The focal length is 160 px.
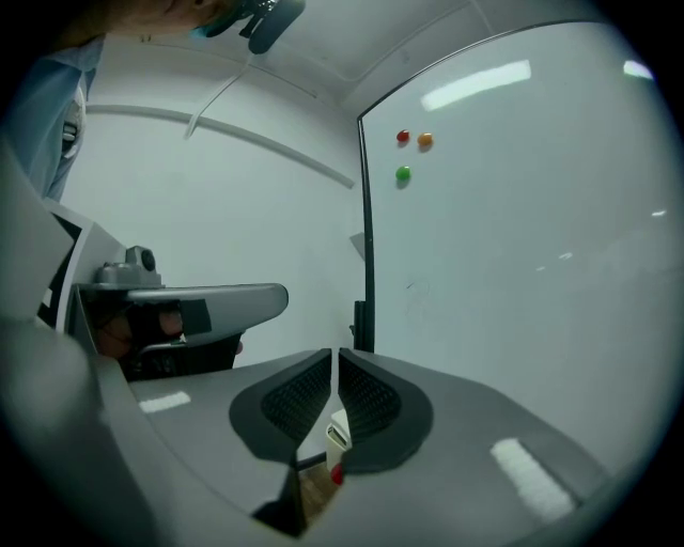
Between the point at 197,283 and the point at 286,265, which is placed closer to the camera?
the point at 197,283

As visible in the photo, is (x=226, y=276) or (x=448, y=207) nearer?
(x=448, y=207)

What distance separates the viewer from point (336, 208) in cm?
114.9

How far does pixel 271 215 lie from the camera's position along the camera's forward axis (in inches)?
33.32

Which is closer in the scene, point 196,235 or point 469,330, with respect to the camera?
point 469,330

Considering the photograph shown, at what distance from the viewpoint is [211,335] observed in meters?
0.07

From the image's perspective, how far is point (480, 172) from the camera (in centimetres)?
16.0

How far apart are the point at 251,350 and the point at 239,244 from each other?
52.1 cm

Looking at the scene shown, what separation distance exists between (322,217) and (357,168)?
0.68 metres

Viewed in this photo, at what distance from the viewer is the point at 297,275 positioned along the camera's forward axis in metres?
0.88

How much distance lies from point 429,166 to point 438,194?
0.06m

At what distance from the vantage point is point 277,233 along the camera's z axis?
0.85 meters

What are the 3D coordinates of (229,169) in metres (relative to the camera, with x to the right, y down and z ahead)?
(-0.642, -0.583, 0.722)

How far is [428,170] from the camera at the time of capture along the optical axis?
0.22 meters

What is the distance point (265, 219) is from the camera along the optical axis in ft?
2.69

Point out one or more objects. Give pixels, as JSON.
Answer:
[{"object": "box", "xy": [332, 437]}]

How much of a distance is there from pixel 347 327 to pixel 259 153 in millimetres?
1281

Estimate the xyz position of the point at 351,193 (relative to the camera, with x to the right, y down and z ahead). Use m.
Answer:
(0.078, -0.648, 1.273)
